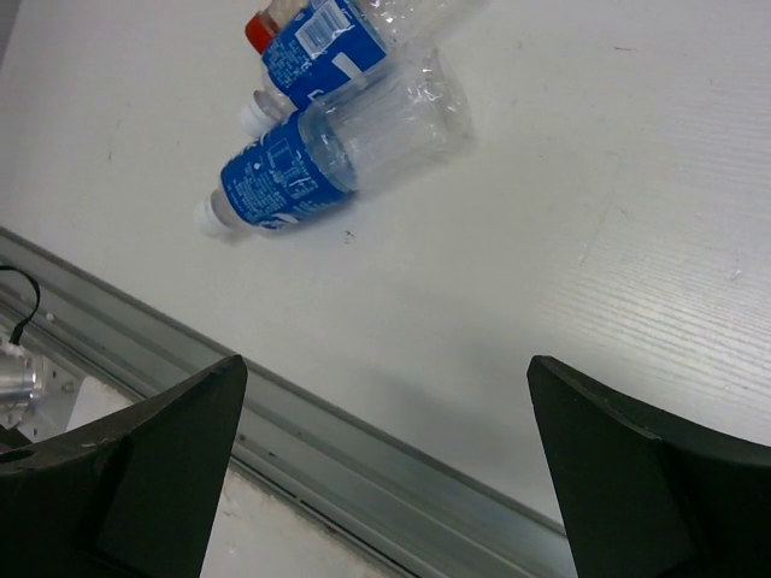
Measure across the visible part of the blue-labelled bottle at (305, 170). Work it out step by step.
True span ≈ 21.0 cm
Edges: (201, 227), (460, 88)
Span in pixels = √((460 - 201)² + (227 - 88)²) = 294 px
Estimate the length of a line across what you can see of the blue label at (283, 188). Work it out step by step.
True span ≈ 5.8 cm
Edges: (255, 142), (302, 219)
Span in pixels = √((302 - 255)² + (219 - 142)²) = 90 px
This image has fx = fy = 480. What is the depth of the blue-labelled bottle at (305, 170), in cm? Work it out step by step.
Depth = focal length × true span / span in pixels = 480 × 21.0 / 294 = 34.3 cm
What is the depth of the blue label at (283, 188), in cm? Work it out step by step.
Depth = focal length × true span / span in pixels = 480 × 5.8 / 90 = 30.9 cm
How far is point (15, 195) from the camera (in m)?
0.534
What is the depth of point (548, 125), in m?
0.289
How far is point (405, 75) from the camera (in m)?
0.337
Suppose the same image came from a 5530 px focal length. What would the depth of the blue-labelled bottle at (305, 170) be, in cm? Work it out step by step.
Depth = focal length × true span / span in pixels = 5530 × 21.0 / 294 = 395.0 cm
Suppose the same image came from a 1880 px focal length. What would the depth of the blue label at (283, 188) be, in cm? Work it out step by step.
Depth = focal length × true span / span in pixels = 1880 × 5.8 / 90 = 121.2 cm
